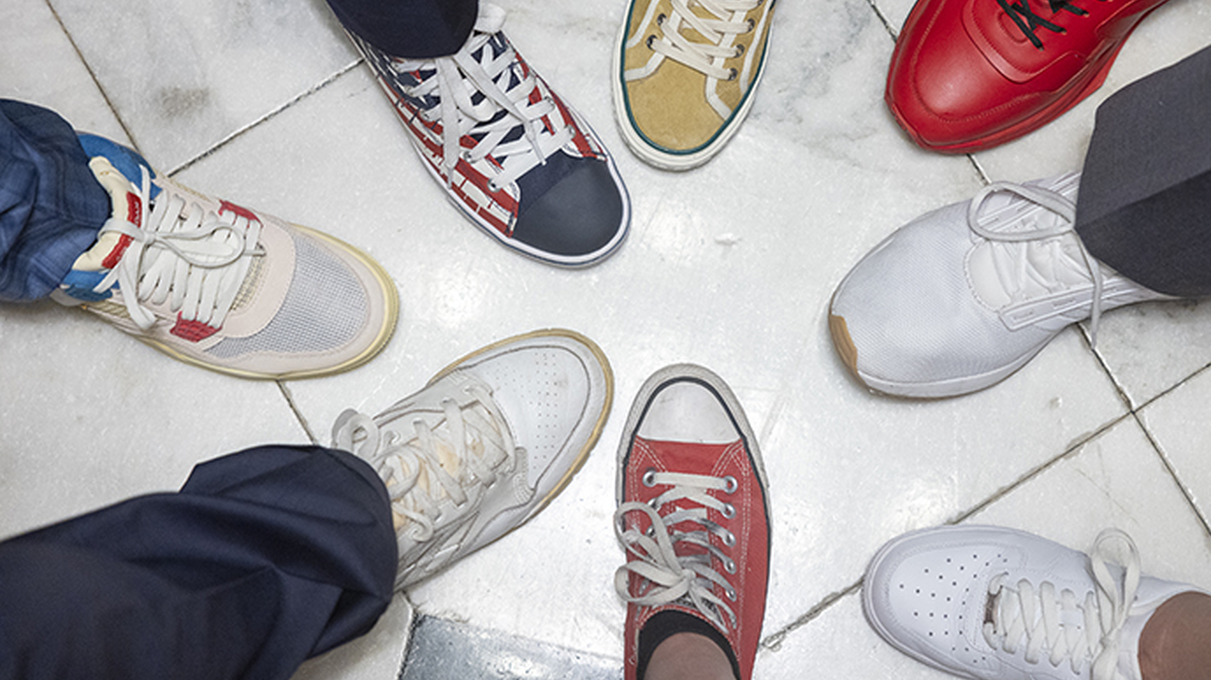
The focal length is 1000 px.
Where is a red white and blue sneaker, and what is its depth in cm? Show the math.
Location: (225, 278)
Opposite edges: (99, 232), (387, 338)
Span in the image = sqrt((387 - 99)^2 + (338 - 232)^2) = 307 px
True span ≈ 19.9 cm
Distance = focal length * true span / span in the image = 1000 * 19.9 / 307 = 64.8 cm
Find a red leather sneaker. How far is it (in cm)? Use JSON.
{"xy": [1037, 13], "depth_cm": 66.8}
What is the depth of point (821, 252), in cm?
72.4
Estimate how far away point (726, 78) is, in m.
0.693
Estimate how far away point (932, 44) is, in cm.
68.9
